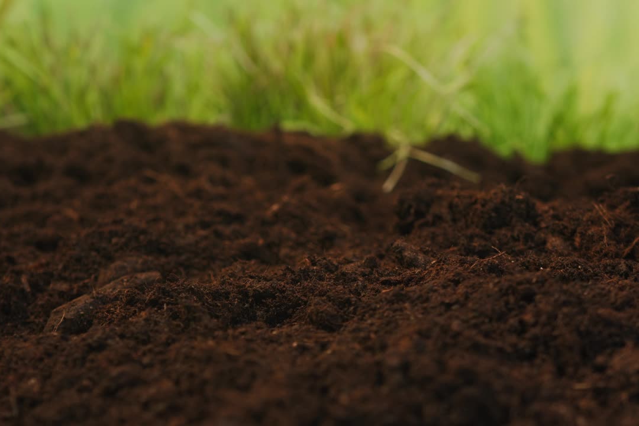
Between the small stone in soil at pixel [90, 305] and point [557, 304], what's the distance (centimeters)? 17.7
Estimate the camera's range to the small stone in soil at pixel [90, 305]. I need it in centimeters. 37.8
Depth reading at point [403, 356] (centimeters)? 30.2
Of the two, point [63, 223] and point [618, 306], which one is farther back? point [63, 223]
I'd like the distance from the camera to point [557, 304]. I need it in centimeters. 32.9
